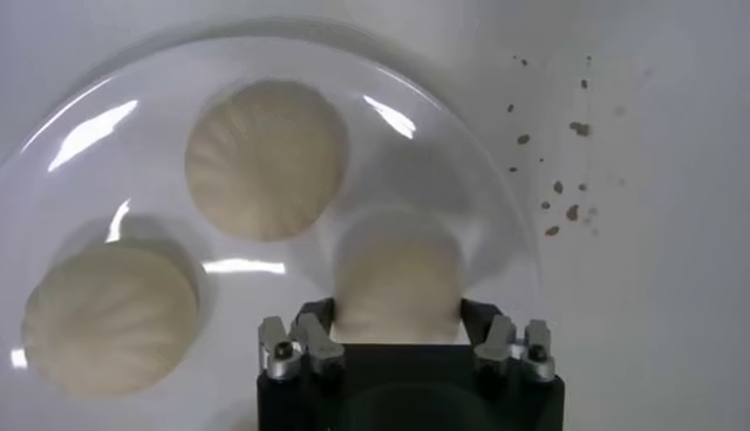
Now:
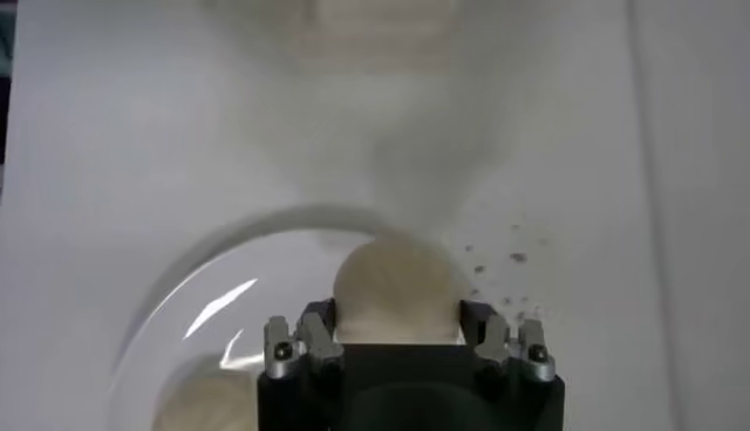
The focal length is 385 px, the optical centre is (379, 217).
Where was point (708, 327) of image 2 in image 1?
out of view
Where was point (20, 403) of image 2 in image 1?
out of view
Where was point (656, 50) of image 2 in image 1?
out of view
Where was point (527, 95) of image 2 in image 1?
out of view
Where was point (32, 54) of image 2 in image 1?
out of view
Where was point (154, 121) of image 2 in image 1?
out of view
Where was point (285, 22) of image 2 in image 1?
out of view
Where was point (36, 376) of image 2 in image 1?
out of view
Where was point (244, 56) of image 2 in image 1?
out of view
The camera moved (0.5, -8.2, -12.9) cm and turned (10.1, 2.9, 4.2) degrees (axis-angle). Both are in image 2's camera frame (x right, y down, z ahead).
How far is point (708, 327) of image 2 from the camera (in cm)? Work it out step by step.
Match in image 1: out of view, so can't triangulate
Depth by eye ≈ 41.1 cm
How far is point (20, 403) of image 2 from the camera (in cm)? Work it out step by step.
Match in image 1: out of view, so can't triangulate
Depth by eye ≈ 31.5 cm
